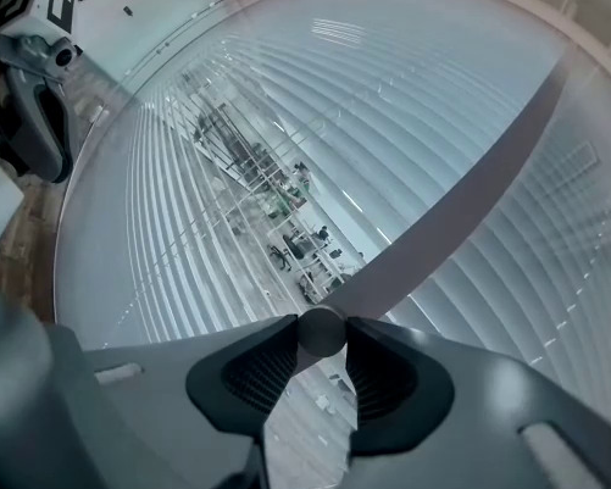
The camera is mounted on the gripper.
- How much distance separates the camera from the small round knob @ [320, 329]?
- It's roughly 10.5 centimeters from the lens.
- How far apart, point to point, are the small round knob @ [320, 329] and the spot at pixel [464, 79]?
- Approximately 35.4 centimeters.
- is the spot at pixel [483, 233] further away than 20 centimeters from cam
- nope
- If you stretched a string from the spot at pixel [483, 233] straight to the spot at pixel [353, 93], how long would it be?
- Just about 22.7 centimeters.
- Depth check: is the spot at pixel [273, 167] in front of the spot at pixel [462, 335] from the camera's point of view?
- nope
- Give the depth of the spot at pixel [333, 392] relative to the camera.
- Around 13.9 centimeters.
